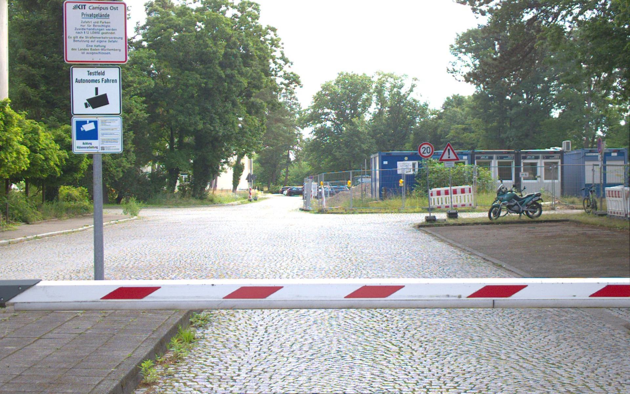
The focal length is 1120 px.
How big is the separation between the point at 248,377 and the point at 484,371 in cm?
210

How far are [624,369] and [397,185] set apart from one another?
4924 centimetres

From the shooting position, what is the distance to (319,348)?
10781mm

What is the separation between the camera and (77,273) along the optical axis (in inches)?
750

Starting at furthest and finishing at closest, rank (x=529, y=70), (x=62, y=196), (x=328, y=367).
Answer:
(x=62, y=196) > (x=529, y=70) > (x=328, y=367)

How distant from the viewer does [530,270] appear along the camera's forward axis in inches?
832

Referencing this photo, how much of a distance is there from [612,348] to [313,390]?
14.0 ft

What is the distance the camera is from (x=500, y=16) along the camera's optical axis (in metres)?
44.6

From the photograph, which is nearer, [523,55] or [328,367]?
[328,367]

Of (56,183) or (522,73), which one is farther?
(56,183)

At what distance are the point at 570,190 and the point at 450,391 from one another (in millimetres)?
52454

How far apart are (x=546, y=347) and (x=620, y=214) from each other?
30009 millimetres

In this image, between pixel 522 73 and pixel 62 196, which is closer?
pixel 522 73

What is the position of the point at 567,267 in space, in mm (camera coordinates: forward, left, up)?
(21340, -4841, -1404)

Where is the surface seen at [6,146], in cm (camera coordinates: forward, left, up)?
(3281, 896, 134)

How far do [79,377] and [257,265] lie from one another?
12.9m

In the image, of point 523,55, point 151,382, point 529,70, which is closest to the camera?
point 151,382

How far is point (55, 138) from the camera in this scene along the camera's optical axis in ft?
148

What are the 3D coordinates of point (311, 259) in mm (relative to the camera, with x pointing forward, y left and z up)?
(22763, 28, -1344)

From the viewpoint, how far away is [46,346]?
373 inches

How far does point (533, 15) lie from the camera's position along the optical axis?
4060 centimetres

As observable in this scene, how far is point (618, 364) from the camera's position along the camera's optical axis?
10384 mm

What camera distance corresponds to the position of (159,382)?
8472 mm
